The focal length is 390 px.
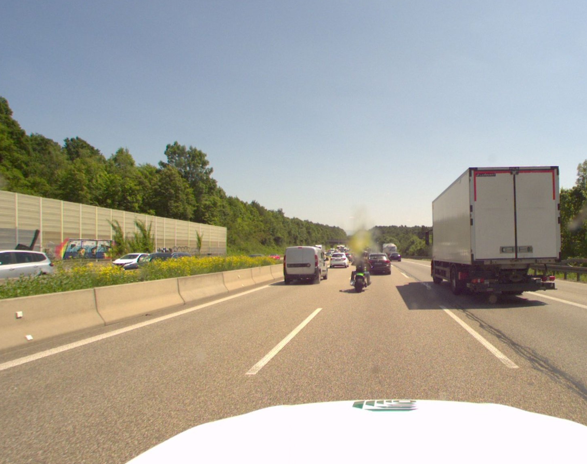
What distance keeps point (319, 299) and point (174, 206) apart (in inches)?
2073

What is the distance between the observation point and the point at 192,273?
14.5 m

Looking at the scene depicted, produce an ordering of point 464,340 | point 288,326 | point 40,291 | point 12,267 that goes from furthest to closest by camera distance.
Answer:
point 12,267, point 40,291, point 288,326, point 464,340

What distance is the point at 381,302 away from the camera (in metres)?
11.8

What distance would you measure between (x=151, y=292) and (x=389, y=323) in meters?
6.74

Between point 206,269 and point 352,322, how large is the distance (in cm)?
837

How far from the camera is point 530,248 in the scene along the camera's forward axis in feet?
31.5

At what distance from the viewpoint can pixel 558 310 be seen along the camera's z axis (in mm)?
8690

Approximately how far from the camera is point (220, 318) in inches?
389

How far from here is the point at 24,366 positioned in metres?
6.41

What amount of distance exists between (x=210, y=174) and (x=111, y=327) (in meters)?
65.0

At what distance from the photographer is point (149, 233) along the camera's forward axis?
1961 inches

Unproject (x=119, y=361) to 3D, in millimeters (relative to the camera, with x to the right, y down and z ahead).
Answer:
(-2461, 1903, 6424)

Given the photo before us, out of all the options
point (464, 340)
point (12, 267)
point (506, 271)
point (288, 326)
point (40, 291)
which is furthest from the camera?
point (12, 267)

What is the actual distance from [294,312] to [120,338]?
12.7 feet

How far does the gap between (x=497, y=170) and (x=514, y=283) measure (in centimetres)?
343

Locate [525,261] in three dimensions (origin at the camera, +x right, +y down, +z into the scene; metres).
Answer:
(6.32, 0.76, 9.60)

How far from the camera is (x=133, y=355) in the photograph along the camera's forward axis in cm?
664

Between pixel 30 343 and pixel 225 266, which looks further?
pixel 225 266

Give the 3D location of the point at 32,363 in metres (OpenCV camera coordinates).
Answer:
(-3.63, 1.90, 6.54)

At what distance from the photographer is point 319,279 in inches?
765

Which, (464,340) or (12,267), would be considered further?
(12,267)

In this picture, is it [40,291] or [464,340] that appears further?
[40,291]
